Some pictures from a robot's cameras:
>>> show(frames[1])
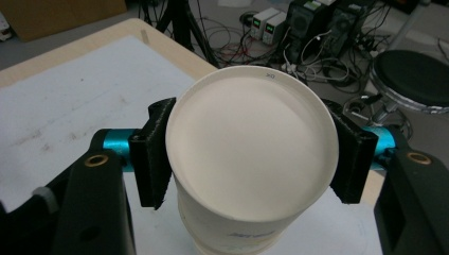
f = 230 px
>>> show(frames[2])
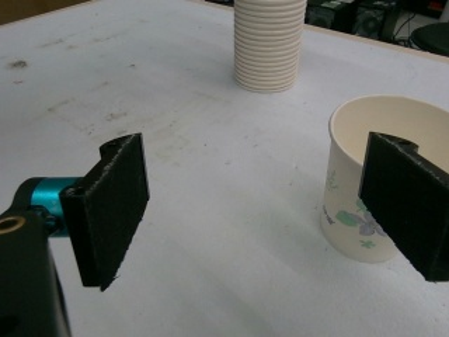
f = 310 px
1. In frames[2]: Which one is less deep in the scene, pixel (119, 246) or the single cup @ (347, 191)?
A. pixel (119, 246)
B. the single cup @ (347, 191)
A.
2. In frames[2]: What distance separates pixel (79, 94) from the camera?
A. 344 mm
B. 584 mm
A.
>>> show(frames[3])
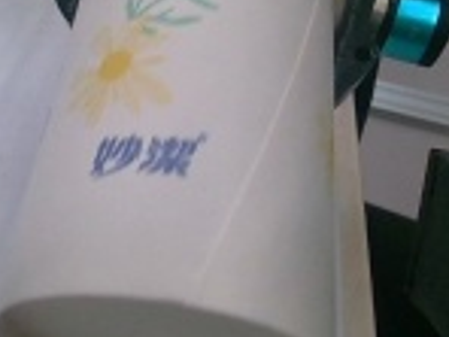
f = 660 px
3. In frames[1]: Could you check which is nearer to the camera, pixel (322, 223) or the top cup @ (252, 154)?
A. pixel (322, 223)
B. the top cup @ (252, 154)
B.
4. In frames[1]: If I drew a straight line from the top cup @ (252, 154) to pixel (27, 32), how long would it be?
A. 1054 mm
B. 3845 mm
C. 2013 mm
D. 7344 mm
C.
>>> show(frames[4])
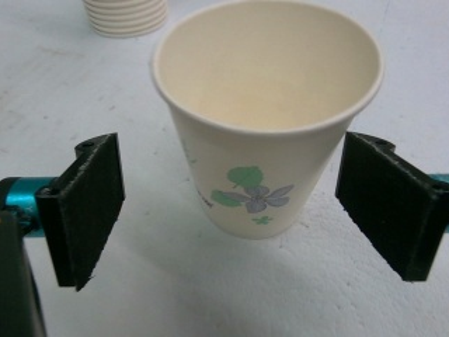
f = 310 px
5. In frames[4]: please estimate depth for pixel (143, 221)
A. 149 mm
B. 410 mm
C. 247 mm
A.
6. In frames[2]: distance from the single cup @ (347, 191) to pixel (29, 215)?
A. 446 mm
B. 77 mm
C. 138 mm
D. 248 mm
C.
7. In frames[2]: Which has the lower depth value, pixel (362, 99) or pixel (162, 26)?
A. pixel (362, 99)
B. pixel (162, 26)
A.
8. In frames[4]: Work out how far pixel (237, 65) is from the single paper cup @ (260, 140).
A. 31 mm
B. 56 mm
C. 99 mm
B.
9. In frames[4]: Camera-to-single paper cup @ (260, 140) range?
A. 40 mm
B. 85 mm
B.
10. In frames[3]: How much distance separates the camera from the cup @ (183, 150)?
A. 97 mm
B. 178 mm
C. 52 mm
A.
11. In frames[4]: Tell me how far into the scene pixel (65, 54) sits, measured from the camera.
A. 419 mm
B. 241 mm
B.
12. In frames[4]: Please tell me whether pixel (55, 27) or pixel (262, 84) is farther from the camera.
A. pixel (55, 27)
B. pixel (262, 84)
A.
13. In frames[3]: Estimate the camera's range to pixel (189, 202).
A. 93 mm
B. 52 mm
A.
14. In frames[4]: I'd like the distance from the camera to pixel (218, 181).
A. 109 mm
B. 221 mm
A.
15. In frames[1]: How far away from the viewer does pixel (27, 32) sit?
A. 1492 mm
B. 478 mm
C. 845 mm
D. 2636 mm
A.
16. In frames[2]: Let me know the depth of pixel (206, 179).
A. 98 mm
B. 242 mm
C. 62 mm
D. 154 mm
B.
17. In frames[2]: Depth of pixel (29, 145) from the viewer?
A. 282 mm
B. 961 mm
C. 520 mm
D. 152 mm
A.
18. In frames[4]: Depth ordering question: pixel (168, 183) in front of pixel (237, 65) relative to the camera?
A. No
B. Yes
A.
